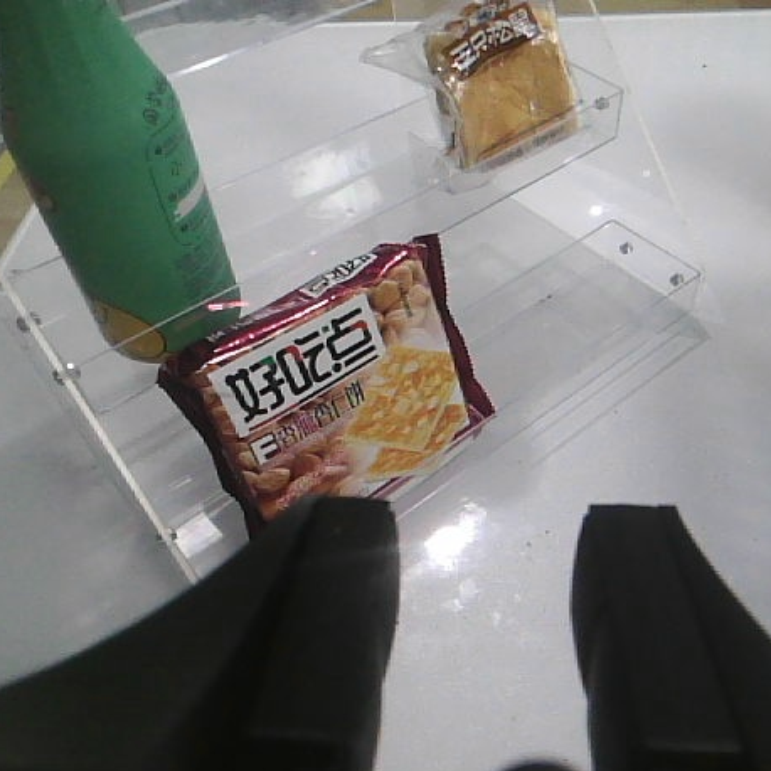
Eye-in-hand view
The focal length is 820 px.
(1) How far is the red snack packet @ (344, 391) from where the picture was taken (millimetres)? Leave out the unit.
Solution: 391
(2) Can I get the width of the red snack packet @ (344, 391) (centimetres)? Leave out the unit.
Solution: 13.6
